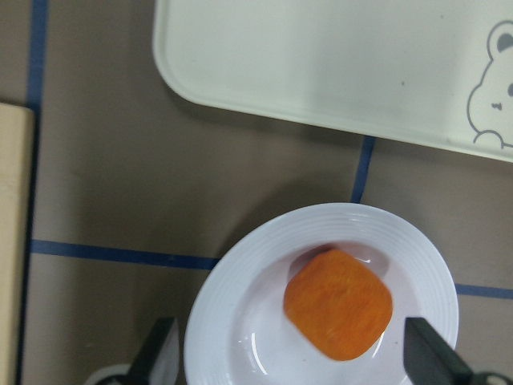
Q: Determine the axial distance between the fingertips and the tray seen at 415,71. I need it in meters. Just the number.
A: 0.153
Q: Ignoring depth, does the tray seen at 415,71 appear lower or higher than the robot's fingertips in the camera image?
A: higher
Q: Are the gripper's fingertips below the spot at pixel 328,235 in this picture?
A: yes
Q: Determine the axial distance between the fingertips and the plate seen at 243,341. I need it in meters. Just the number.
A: 0.121
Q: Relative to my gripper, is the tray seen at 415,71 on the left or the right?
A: right
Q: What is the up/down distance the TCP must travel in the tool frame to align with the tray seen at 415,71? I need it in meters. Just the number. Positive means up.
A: +0.138
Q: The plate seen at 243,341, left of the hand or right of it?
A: left
